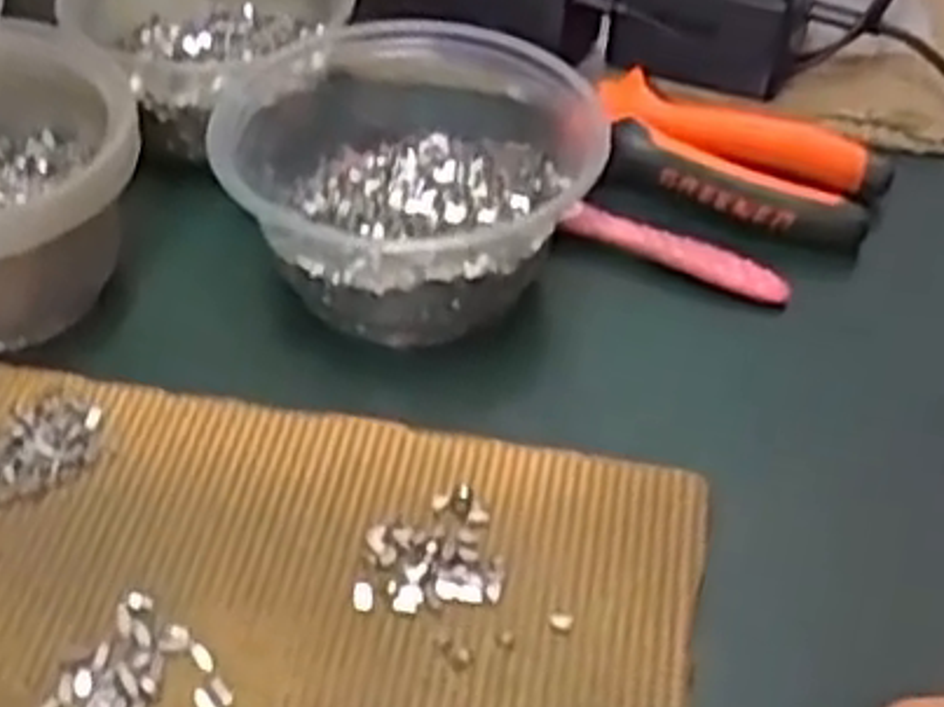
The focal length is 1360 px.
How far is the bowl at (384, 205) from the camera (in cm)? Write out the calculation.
Endpoints: (206, 159), (608, 159)
Physical span ≈ 15.0 cm
Span in pixels = 608 - 206 = 402 px
Distance from the camera = focal length × physical span / span in pixels = 1360 × 15.0 / 402 = 50.7 cm
